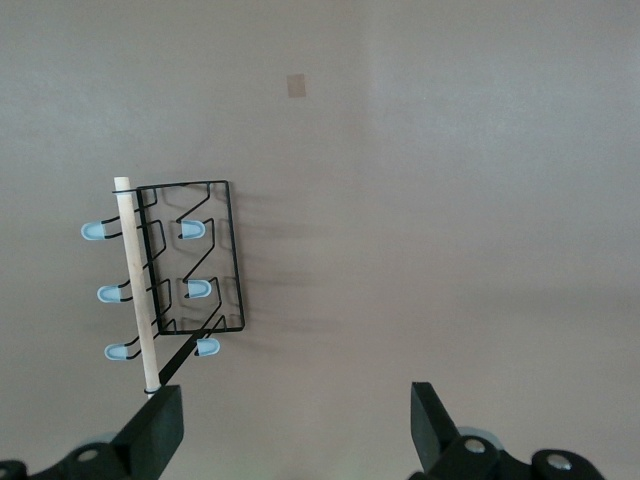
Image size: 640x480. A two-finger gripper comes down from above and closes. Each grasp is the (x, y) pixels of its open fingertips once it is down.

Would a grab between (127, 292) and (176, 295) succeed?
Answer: Yes

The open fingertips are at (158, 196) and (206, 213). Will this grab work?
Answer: No

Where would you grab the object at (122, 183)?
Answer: [[129, 306], [178, 311]]

